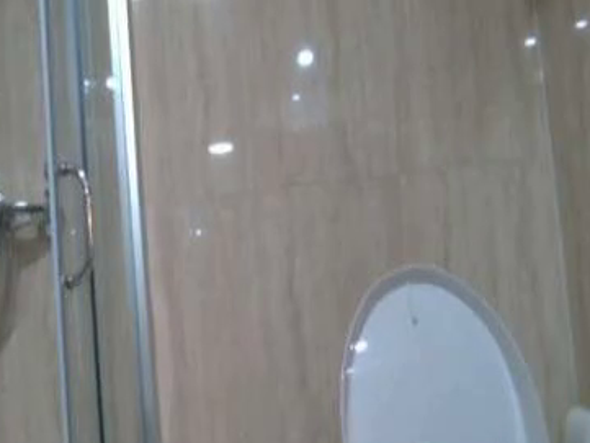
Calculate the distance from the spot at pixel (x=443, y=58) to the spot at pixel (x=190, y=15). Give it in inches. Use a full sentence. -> Measured in 3D, the distance from the spot at pixel (x=443, y=58) to the spot at pixel (x=190, y=15) is 25.9in.
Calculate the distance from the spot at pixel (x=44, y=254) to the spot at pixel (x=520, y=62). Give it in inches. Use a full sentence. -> Measured in 3D, the distance from the spot at pixel (x=44, y=254) to the spot at pixel (x=520, y=62) is 49.7in.
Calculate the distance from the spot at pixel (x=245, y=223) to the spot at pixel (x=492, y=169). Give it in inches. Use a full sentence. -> Measured in 3D, the distance from the spot at pixel (x=245, y=223) to the spot at pixel (x=492, y=169) is 25.5in.
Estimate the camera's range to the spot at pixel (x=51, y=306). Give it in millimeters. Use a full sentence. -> In camera coordinates, the spot at pixel (x=51, y=306) has a depth of 1229mm.
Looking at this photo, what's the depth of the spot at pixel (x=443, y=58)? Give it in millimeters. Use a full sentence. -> The z-distance from the camera to the spot at pixel (x=443, y=58) is 1446mm.
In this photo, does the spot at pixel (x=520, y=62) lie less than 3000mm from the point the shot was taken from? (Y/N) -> Y
